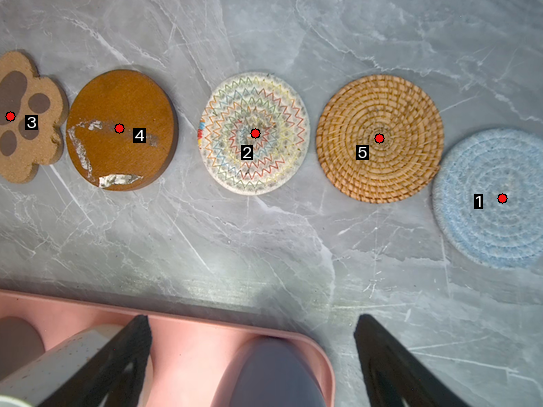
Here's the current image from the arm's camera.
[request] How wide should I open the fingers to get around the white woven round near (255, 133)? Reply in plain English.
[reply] A grasp on the white woven round near (255, 133) requires a jaw opening of about 10.2 centimeters.
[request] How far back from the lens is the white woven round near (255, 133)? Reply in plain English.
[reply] Looking through the camera, the white woven round near (255, 133) is about 21.2 centimeters away.
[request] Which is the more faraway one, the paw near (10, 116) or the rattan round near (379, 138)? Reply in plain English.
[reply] Of the pair the paw near (10, 116) and the rattan round near (379, 138), the one farther out is the paw.
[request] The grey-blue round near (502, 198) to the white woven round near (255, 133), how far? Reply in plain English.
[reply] A string stretched from the grey-blue round near (502, 198) to the white woven round near (255, 133) would measure 21.3 centimeters.
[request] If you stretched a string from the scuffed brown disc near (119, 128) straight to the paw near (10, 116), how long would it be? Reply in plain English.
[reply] Taking depth into account, the scuffed brown disc near (119, 128) and the paw near (10, 116) are 12.5 centimeters apart.
